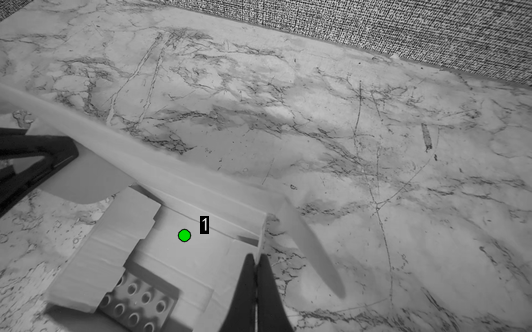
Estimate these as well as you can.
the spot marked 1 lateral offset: 78 mm to the left
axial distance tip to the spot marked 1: 85 mm
